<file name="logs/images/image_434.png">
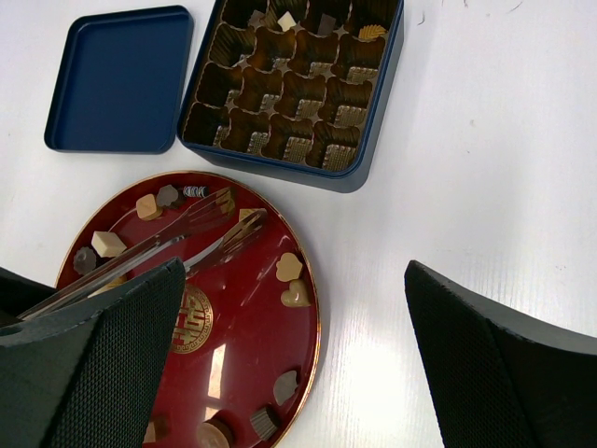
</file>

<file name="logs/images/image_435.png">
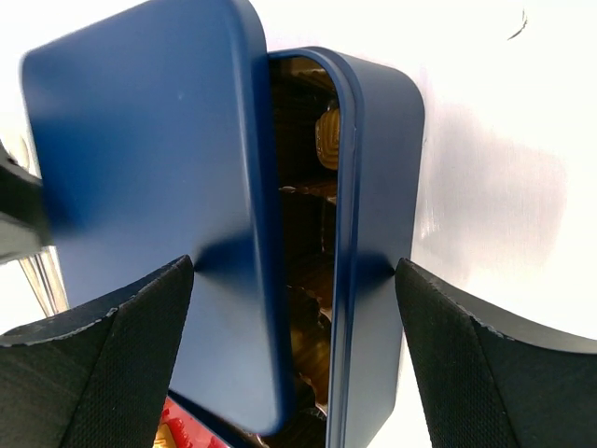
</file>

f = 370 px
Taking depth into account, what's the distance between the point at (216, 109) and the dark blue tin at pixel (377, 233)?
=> Taking depth into account, the point at (216, 109) and the dark blue tin at pixel (377, 233) are 71 millimetres apart.
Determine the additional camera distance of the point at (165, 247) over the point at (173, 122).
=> In this image, the point at (165, 247) is behind the point at (173, 122) by roughly 21 millimetres.
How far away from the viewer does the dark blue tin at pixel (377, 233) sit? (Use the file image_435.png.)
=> The distance from the camera to the dark blue tin at pixel (377, 233) comes out to 131 millimetres.
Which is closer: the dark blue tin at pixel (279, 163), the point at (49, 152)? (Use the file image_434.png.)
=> For the dark blue tin at pixel (279, 163) versus the point at (49, 152), closer to the camera is the dark blue tin at pixel (279, 163).
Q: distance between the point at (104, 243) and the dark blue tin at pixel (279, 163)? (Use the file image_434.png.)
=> The segment joining the point at (104, 243) and the dark blue tin at pixel (279, 163) has a length of 215 millimetres.
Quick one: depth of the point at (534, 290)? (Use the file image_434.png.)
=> The estimated depth of the point at (534, 290) from the camera is 299 millimetres.
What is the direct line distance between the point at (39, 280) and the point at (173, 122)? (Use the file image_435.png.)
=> From the point at (39, 280) to the point at (173, 122) it is 534 millimetres.
